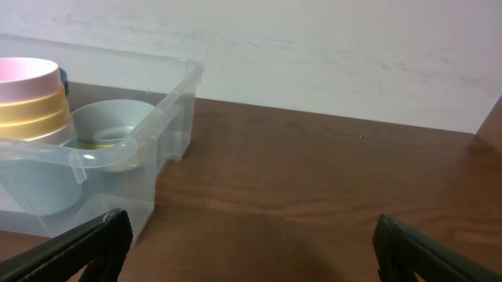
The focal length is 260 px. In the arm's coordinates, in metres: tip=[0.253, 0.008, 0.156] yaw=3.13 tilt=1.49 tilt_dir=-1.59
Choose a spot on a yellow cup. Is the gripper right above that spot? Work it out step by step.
Yellow cup: at (21, 112)
Spot straight below the gripper: below the picture
Error right in the picture ≈ -0.185 m
Error up in the picture ≈ 0.124 m
Picture right, in the arm's axes = (cos(yaw), sin(yaw)) = (cos(3.13), sin(3.13)) = (-1.000, 0.012)
Picture up, in the arm's axes = (-sin(yaw), cos(yaw)) = (-0.012, -1.000)
Move = error right × picture right + error up × picture up = -0.185 × (-1.000, 0.012) + 0.124 × (-0.012, -1.000) = (0.184, -0.126) m
New position = tip + move = (0.253, 0.008) + (0.184, -0.126) = (0.437, -0.118) m
Length of the move = √(0.184² + (-0.126)²) = 0.223 m
Lined up (within 0.02 m)? 0.223 ≥ 0.02, so no
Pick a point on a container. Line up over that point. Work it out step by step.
Container: at (63, 182)
Spot straight below the gripper: below the picture
Error right in the picture ≈ -0.139 m
Error up in the picture ≈ 0.087 m
Picture right, in the arm's axes = (cos(yaw), sin(yaw)) = (cos(3.13), sin(3.13)) = (-1.000, 0.012)
Picture up, in the arm's axes = (-sin(yaw), cos(yaw)) = (-0.012, -1.000)
Move = error right × picture right + error up × picture up = -0.139 × (-1.000, 0.012) + 0.087 × (-0.012, -1.000) = (0.138, -0.089) m
New position = tip + move = (0.253, 0.008) + (0.138, -0.089) = (0.391, -0.081) m
Length of the move = √(0.138² + (-0.089)²) = 0.164 m
Lined up already (within 0.02 m)? 0.164 ≥ 0.02, so no
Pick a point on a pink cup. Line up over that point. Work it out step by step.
Pink cup: at (30, 81)
Spot straight below the gripper: below the picture
Error right in the picture ≈ -0.178 m
Error up in the picture ≈ 0.135 m
Picture right, in the arm's axes = (cos(yaw), sin(yaw)) = (cos(3.13), sin(3.13)) = (-1.000, 0.012)
Picture up, in the arm's axes = (-sin(yaw), cos(yaw)) = (-0.012, -1.000)
Move = error right × picture right + error up × picture up = -0.178 × (-1.000, 0.012) + 0.135 × (-0.012, -1.000) = (0.176, -0.137) m
New position = tip + move = (0.253, 0.008) + (0.176, -0.137) = (0.429, -0.129) m
Length of the move = √(0.176² + (-0.137)²) = 0.223 m
Lined up already (within 0.02 m)? 0.223 ≥ 0.02, so no
